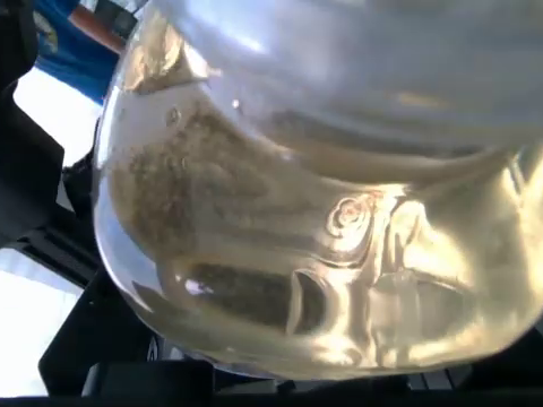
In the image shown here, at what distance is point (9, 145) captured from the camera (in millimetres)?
197

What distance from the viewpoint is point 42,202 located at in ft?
0.724

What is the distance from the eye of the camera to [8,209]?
0.680 ft

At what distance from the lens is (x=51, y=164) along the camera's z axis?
8.69 inches
